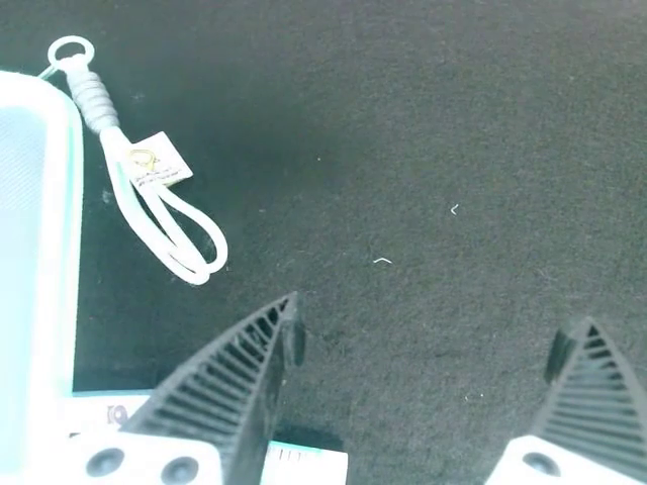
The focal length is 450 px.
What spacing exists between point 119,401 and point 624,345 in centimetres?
25.3

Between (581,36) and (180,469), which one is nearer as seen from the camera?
(180,469)

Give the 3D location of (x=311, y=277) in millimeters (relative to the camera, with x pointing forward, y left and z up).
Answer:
(240, 13, -18)

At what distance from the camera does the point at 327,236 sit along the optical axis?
24.3cm

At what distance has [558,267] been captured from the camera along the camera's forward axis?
23.7 cm

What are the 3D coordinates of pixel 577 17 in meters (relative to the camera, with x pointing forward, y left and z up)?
(0.254, -0.134, 0.126)

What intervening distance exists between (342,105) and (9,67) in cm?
19.2

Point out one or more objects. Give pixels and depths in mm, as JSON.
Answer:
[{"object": "small white tag", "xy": [149, 166], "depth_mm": 248}, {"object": "black table", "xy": [455, 121], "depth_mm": 248}]

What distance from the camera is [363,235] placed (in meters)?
0.242

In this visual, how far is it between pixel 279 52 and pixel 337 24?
0.036m

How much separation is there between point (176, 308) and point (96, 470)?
0.567 ft

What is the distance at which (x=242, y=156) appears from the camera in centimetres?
24.9

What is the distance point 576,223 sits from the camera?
0.239m

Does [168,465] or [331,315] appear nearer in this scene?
[168,465]

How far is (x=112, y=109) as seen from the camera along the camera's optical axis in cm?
25.3

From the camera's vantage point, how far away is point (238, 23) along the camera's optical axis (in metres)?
0.259

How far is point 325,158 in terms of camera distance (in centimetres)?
24.8
